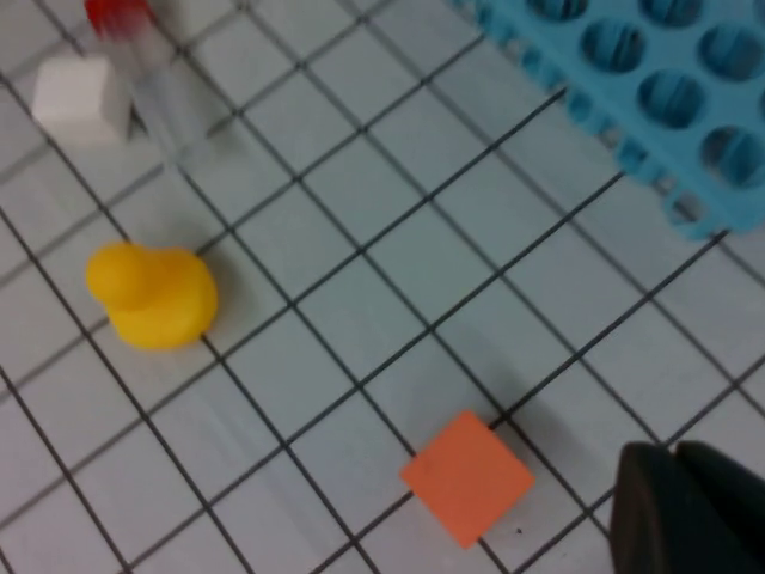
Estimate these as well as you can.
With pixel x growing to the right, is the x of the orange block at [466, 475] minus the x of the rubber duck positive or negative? Positive.
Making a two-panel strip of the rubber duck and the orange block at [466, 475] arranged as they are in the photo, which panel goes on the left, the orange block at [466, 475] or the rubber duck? The rubber duck.
